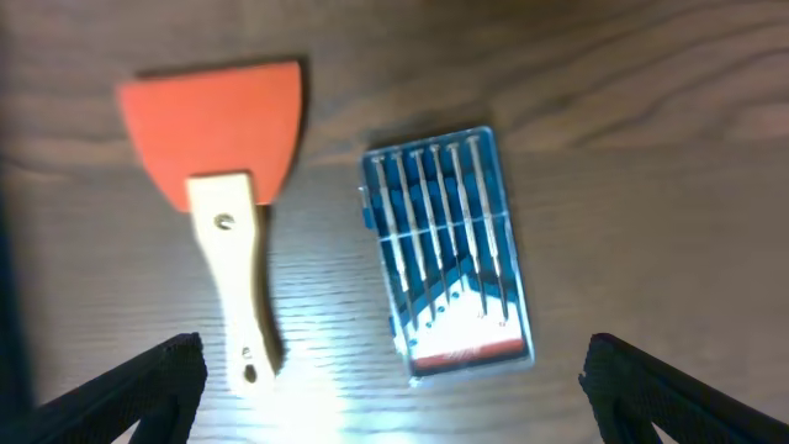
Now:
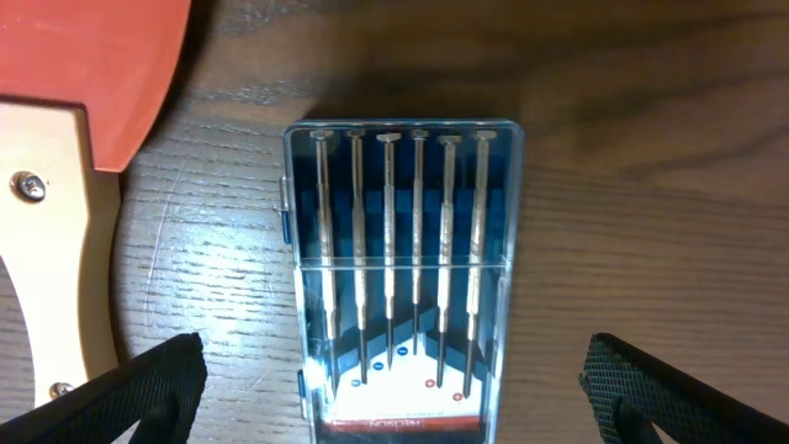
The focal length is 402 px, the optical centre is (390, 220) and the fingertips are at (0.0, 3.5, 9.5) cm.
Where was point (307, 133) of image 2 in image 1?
[370, 159]
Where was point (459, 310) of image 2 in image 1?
[485, 254]
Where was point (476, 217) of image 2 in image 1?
[480, 189]
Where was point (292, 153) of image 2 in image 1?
[364, 172]
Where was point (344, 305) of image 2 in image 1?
[410, 265]
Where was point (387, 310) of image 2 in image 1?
[438, 262]
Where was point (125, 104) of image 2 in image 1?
[271, 165]
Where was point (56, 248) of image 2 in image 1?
[238, 255]
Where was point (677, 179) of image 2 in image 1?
[604, 142]
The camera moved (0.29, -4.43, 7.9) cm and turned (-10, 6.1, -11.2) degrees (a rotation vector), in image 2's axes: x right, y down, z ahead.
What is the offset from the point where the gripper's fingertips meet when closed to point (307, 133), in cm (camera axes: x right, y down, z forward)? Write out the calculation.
Match in image 1: (370, 159)
Lens distortion: small
With the camera's turn undone = (370, 159) rotated by (10, -6.1, 11.2) degrees = (345, 77)
Shift in y = 77 − 133 = -56 px
Pixels from centre = 77 − 220 = -143 px
Depth = (focal length × move down − pixels from centre × move ahead) / shift = (402 × (-4.43) − (-143) × 7.9) / (-56) = (-1780.86 − (-1129.7)) / (-56) = -651.16 / (-56) = 11.6 cm
Right of the camera = (x − centre x) × depth / focal length = (307 − 390) × 11.6 / 402 = -2.4 cm
Down from the camera = (y − centre y) × depth / focal length = (133 − 220) × 11.6 / 402 = -2.5 cm
Offset = (right, down, depth) − fingertips = (-2.4, -2.5, 11.6) − (0.0, 3.5, 9.5) = (-2.4, -6.0, 2.1) cm
Between the fingers? no
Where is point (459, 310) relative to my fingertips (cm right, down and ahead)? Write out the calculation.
Match in image 1: (485, 254)
Lens distortion: small
With the camera's turn undone = (485, 254) rotated by (10, -6.1, 11.2) degrees = (439, 197)
Shift in y = 197 − 310 = -113 px
Pixels from centre = 197 − 220 = -23 px
Depth = (focal length × move down − pixels from centre × move ahead) / shift = (402 × (-4.43) − (-23) × 7.9) / (-113) = (-1780.86 − (-181.7)) / (-113) = -1599.16 / (-113) = 14.2 cm
Right of the camera = (x − centre x) × depth / focal length = (459 − 390) × 14.2 / 402 = 2.4 cm
Down from the camera = (y − centre y) × depth / focal length = (310 − 220) × 14.2 / 402 = 3.2 cm
Offset = (right, down, depth) − fingertips = (2.4, 3.2, 14.2) − (0.0, 3.5, 9.5) = (2.4, -0.3, 4.7) cm
Between the fingers? no
